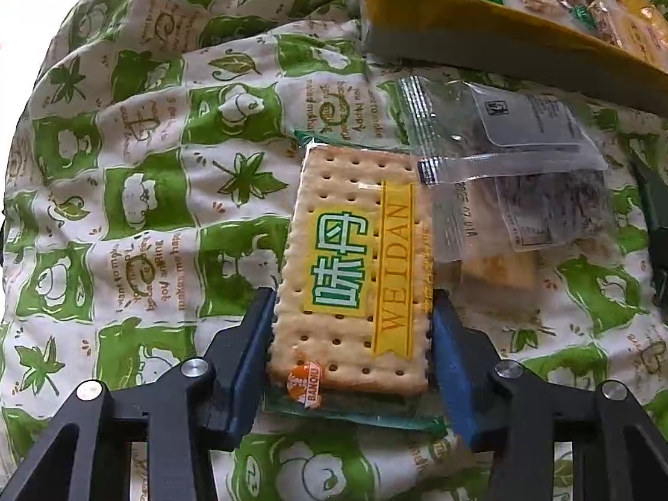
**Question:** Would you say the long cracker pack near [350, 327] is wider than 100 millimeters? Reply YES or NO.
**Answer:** NO

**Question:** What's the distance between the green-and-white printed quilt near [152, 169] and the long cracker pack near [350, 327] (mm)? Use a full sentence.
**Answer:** The actual distance between the green-and-white printed quilt near [152, 169] and the long cracker pack near [350, 327] is close to 106 millimeters.

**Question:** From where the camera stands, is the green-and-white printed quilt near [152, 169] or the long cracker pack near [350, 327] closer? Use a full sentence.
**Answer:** Between the long cracker pack near [350, 327] and the green-and-white printed quilt near [152, 169], the nearer to the camera turns out to be the long cracker pack.

